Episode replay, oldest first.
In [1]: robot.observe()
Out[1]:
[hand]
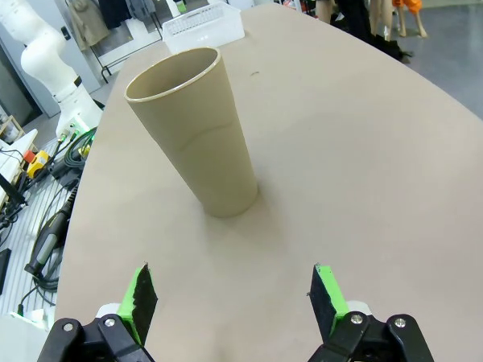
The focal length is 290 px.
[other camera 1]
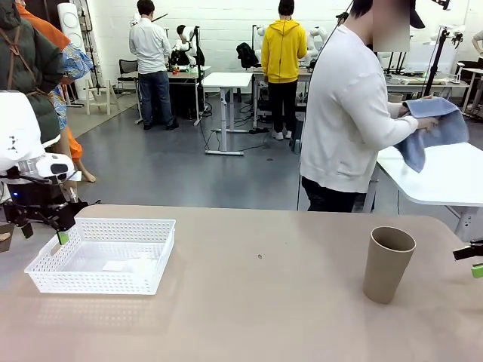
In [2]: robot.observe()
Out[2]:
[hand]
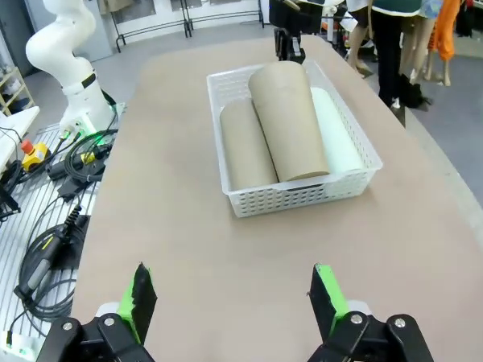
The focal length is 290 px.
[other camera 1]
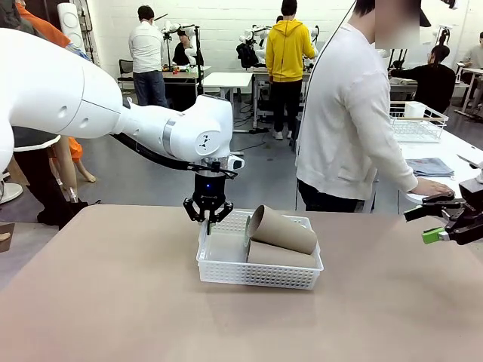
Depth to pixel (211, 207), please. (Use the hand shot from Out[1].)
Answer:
30.2 cm
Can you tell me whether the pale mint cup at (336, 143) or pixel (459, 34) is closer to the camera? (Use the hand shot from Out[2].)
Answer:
The pale mint cup at (336, 143)
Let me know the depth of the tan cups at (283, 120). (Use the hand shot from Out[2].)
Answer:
35.7 cm
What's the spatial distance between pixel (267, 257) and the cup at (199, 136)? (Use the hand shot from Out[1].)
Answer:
12.6 cm
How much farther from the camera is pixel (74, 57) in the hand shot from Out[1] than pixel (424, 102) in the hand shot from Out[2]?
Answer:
116.9 cm
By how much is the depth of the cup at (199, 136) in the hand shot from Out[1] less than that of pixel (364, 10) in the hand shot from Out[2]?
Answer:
146.3 cm
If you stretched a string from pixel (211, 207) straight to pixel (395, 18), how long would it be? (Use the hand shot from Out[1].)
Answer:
324.9 cm
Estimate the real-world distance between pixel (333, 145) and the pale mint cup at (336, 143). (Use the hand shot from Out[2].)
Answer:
0.7 cm
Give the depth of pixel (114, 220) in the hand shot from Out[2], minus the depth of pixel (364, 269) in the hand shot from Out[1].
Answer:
20.4 cm
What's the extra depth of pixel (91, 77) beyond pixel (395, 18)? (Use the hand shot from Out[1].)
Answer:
102.4 cm
